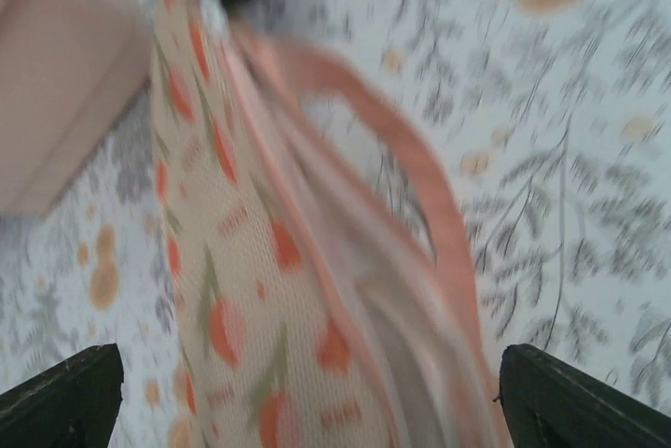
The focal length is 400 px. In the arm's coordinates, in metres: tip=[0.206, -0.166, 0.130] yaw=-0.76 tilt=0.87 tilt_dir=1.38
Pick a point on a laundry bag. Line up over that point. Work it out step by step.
Laundry bag: at (260, 280)
Where the gripper would land: (453, 348)
Gap right in the image ≈ -0.054 m
Gap up in the image ≈ 0.029 m
Image right, in the arm's axes = (cos(yaw), sin(yaw)) = (cos(-0.76), sin(-0.76)) = (0.725, -0.689)
Image up, in the arm's axes = (-sin(yaw), cos(yaw)) = (0.689, 0.725)
Move = gap right × image right + gap up × image up = -0.054 × (0.725, -0.689) + 0.029 × (0.689, 0.725) = (-0.019, 0.058) m
Goal = tip + move = (0.206, -0.166) + (-0.019, 0.058) = (0.187, -0.108) m
Length of the move = √((-0.019)² + 0.058²) = 0.061 m
Lined up before the move (within 0.02 m)? 0.061 ≥ 0.02, so no
